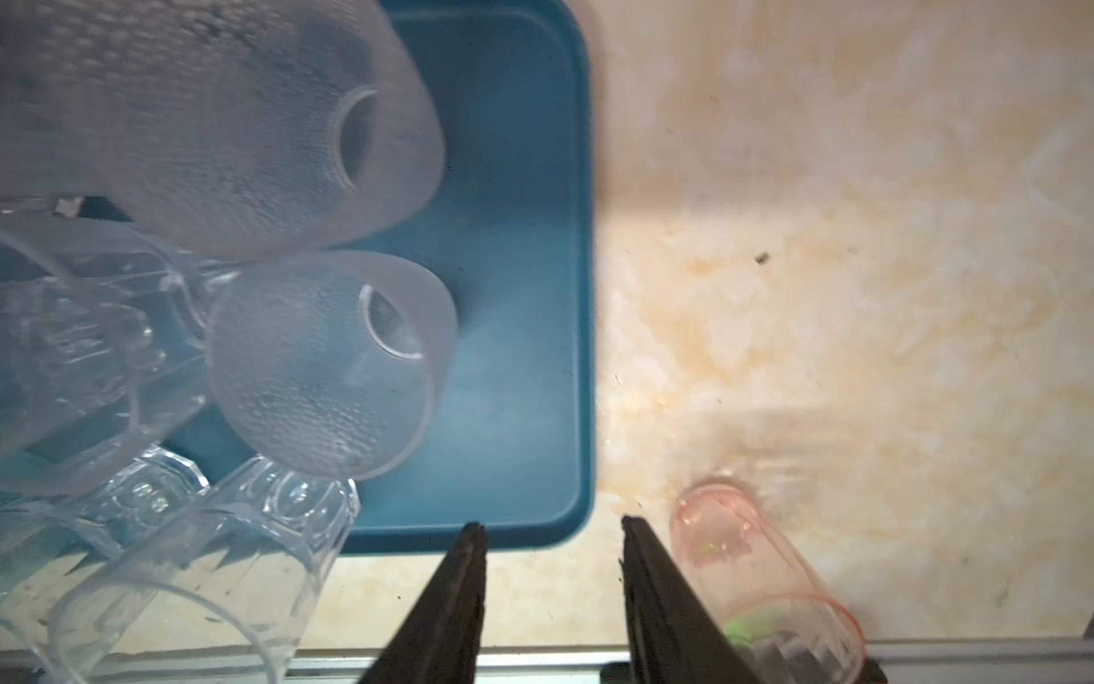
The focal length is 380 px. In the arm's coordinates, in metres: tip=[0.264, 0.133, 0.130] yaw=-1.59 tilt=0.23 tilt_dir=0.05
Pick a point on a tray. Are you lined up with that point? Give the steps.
Tray: at (499, 468)
Spot straight below the gripper: (555, 380)
Gap right in the image ≈ -0.033 m
Gap up in the image ≈ -0.053 m
Image right, in the arm's axes = (cos(yaw), sin(yaw)) = (cos(-1.59), sin(-1.59)) = (-0.019, -1.000)
Image up, in the arm's axes = (-sin(yaw), cos(yaw)) = (1.000, -0.019)
Move = gap right · image right + gap up · image up = -0.033 · (-0.019, -1.000) + (-0.053) · (1.000, -0.019) = (-0.052, 0.034) m
New position = tip + move = (0.264, 0.133) + (-0.052, 0.034) = (0.212, 0.167) m
Length of the move = √((-0.052)² + 0.034²) = 0.062 m
Lined up (within 0.02 m)? 0.062 ≥ 0.02, so no
